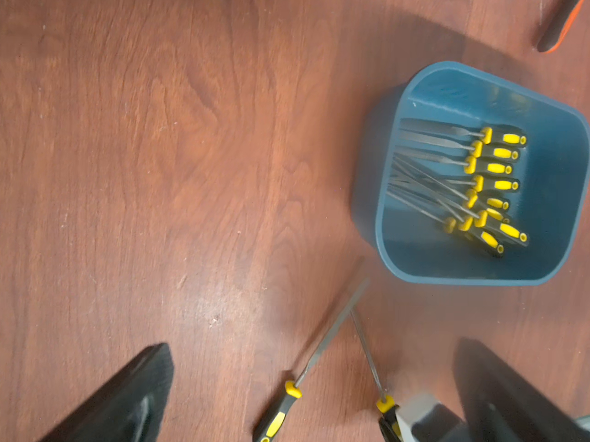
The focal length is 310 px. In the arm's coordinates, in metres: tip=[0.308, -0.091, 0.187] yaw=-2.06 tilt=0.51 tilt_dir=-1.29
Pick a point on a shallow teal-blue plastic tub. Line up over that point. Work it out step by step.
Shallow teal-blue plastic tub: pixel (451, 94)
Going straight down, the gripper lands at: (237, 219)
Gap right in the picture ≈ 0.204 m
Gap up in the picture ≈ 0.102 m
Picture right, in the arm's axes = (cos(yaw), sin(yaw)) = (cos(-2.06), sin(-2.06)) = (-0.470, -0.883)
Picture up, in the arm's axes = (-sin(yaw), cos(yaw)) = (0.883, -0.470)
Move = gap right × picture right + gap up × picture up = 0.204 × (-0.470, -0.883) + 0.102 × (0.883, -0.470) = (-0.006, -0.228) m
New position = tip + move = (0.308, -0.091) + (-0.006, -0.228) = (0.302, -0.319) m
Length of the move = √((-0.006)² + (-0.228)²) = 0.228 m
Already lined up (within 0.02 m)? 0.228 ≥ 0.02, so no
